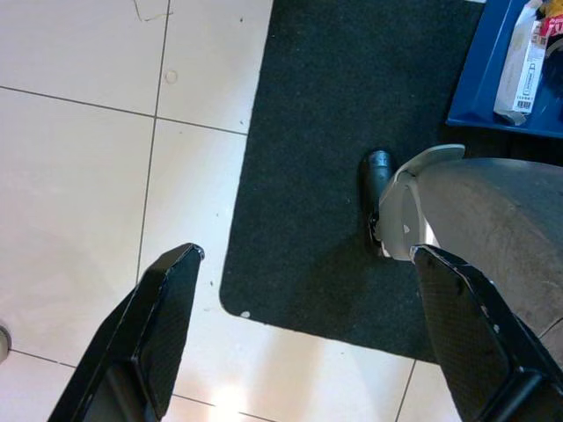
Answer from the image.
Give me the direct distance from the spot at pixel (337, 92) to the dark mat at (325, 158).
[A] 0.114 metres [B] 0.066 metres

A

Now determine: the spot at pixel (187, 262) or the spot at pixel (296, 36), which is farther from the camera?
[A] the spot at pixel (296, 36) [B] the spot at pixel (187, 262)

A

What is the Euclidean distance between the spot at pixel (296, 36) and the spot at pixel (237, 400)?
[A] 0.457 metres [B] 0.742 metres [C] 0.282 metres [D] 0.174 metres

B

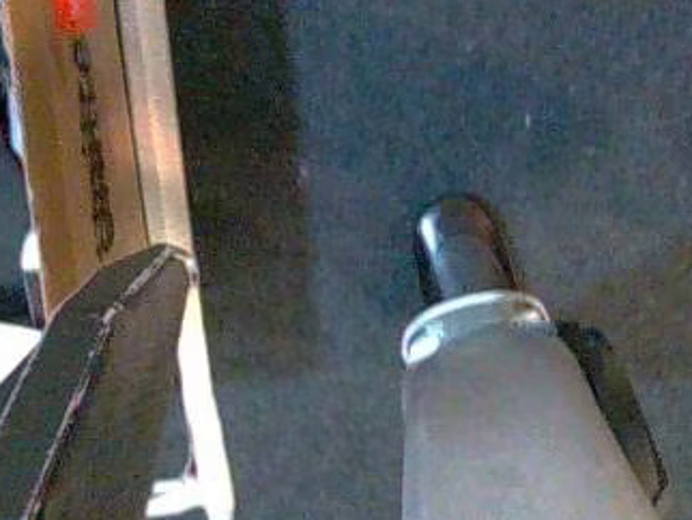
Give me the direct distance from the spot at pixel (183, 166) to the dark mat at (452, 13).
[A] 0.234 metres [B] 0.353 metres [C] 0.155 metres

A

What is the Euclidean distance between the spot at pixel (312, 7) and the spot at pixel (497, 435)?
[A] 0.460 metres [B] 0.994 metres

A

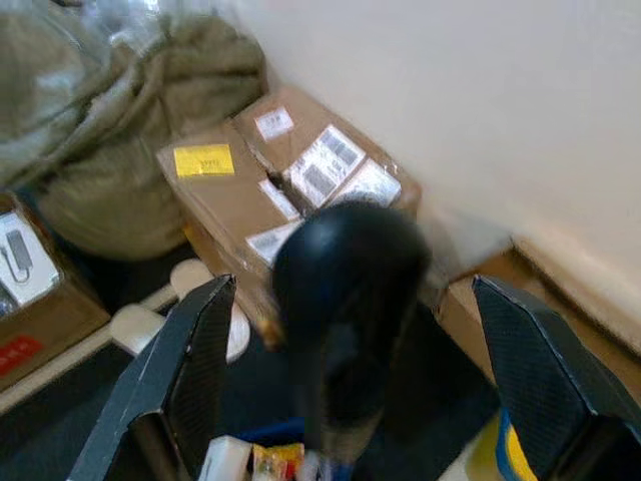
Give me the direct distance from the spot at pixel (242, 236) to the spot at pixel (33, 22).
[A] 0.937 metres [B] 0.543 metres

B

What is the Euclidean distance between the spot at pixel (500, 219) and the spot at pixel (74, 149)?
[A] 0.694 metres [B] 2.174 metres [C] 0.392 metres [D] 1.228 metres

A

